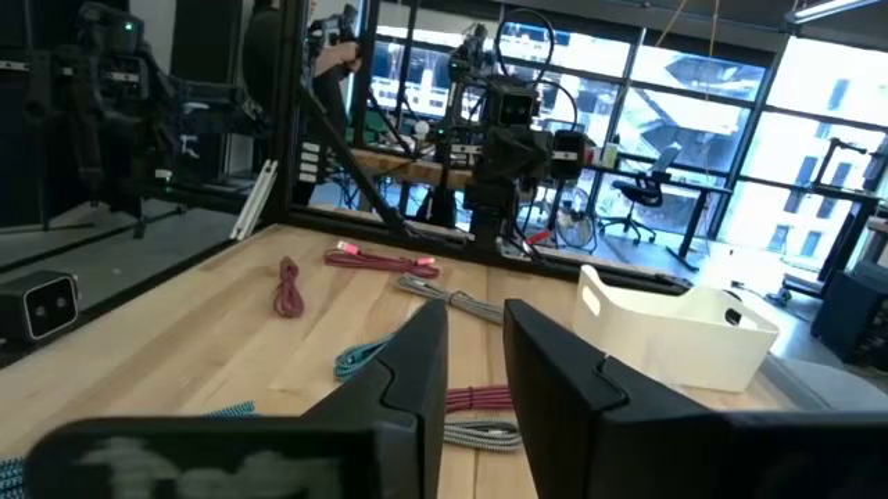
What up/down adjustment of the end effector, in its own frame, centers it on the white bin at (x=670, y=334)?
19.4 centimetres down relative to the gripper axis.
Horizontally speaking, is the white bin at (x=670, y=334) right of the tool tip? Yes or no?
yes
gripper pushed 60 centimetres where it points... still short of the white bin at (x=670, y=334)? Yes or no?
no
